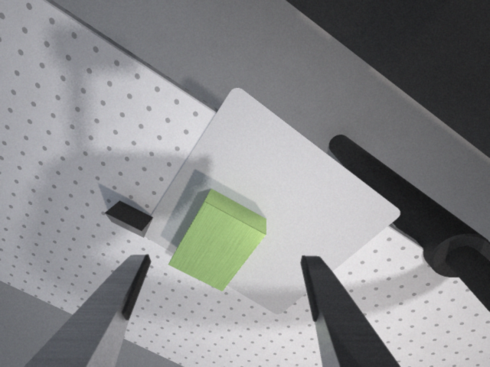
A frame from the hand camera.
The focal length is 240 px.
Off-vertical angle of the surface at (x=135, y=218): 0°
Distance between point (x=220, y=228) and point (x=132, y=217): 159 mm
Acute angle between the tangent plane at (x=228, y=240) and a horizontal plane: 0°
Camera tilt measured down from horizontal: 66°
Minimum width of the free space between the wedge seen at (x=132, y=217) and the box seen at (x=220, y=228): 64 mm
